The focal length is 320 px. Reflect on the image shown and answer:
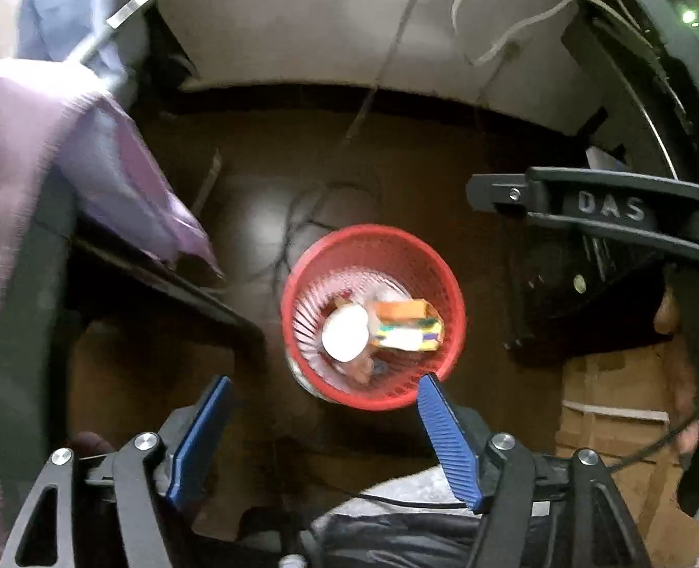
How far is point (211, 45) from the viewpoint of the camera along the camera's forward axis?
63.0 cm

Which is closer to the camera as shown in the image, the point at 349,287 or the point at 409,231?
the point at 349,287

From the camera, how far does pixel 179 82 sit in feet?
1.569

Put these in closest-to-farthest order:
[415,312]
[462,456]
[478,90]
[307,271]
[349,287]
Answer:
[462,456] < [307,271] < [415,312] < [349,287] < [478,90]

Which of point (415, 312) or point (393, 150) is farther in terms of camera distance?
point (393, 150)

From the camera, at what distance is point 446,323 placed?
1.243 feet

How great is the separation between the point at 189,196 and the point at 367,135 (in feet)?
1.877

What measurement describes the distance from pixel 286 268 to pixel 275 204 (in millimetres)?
191

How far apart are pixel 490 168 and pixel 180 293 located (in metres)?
0.980

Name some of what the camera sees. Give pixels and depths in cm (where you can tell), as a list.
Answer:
- white paper cup (345, 333)
- red mesh basket (448, 301)
- colourful carton (407, 327): 41.4 cm

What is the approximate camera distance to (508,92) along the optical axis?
2.510 feet

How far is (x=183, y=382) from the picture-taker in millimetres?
685

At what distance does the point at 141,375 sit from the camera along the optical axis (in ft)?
2.217

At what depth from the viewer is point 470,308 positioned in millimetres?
798

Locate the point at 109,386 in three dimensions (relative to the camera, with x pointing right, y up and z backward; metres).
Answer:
(-0.655, -0.278, -0.654)

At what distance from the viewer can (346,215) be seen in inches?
33.01

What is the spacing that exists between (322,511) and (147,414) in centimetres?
51.1

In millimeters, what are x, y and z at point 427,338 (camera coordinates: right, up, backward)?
(99, -69, -389)
